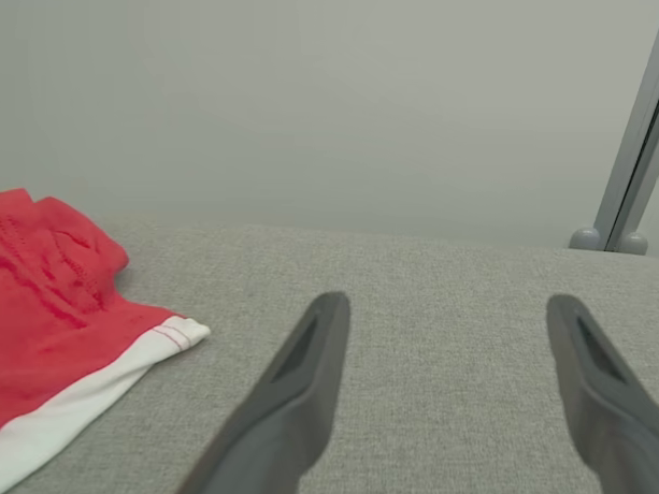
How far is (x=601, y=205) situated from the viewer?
2.157 feet

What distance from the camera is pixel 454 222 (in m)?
0.696

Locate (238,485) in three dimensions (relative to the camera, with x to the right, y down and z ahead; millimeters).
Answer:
(-11, 30, 69)

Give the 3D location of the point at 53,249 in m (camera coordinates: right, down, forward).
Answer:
(-0.135, 0.002, 0.305)

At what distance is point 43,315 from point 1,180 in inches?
22.11

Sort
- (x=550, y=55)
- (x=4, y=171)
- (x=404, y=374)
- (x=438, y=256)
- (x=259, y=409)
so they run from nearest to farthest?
1. (x=259, y=409)
2. (x=404, y=374)
3. (x=438, y=256)
4. (x=550, y=55)
5. (x=4, y=171)

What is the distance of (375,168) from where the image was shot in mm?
675

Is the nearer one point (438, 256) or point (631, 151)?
point (438, 256)

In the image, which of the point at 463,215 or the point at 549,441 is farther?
the point at 463,215

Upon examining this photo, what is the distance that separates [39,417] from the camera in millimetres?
237

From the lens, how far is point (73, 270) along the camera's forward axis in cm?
30.3

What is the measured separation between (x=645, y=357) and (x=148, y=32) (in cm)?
59.8

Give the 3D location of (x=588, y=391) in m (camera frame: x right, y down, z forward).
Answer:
(0.038, 0.022, 0.072)

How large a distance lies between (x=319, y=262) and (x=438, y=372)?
0.414 ft

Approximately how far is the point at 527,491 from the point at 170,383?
16.4 cm

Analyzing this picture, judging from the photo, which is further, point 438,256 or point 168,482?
point 438,256

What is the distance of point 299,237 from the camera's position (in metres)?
0.389

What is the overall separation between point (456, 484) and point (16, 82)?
68.7cm

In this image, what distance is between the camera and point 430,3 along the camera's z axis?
56.9 cm

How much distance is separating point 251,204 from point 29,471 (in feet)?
1.728

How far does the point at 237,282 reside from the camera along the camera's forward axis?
33.3 cm

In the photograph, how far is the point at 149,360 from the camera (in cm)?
26.3

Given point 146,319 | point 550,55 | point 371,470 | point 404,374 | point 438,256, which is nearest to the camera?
point 371,470
